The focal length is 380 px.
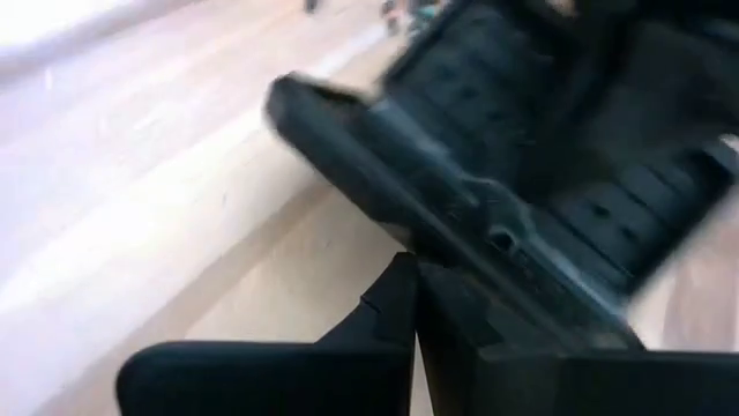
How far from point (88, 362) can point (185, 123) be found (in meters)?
0.099

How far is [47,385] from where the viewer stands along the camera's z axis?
0.363 feet

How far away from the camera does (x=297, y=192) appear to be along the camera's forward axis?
0.165 meters

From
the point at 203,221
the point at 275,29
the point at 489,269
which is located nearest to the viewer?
the point at 489,269

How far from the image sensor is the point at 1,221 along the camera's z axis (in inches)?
4.96

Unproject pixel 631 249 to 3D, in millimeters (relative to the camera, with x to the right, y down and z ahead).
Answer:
(85, 12, 122)

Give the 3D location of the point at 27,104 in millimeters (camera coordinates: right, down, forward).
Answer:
(-136, -42, 146)

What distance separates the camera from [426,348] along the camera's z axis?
3.57 inches

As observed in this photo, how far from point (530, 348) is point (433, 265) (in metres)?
0.040

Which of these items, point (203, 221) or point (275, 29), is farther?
point (275, 29)

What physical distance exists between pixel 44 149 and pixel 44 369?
0.265 feet

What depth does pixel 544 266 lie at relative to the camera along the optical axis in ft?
0.372

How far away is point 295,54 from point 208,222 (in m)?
0.108

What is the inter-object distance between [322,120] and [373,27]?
15.7 cm

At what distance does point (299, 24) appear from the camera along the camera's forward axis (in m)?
0.215

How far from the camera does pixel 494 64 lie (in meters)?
0.130

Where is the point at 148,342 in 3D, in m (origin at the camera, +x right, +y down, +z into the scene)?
(-0.075, 0.043, 0.123)

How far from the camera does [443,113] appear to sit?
0.128m

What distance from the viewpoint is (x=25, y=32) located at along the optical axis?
0.160 m

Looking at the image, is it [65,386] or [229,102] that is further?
[229,102]

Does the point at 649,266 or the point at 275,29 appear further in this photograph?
the point at 275,29

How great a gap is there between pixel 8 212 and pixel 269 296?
3.67 inches

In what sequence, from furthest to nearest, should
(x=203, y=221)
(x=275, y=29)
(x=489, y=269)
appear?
(x=275, y=29) > (x=203, y=221) > (x=489, y=269)
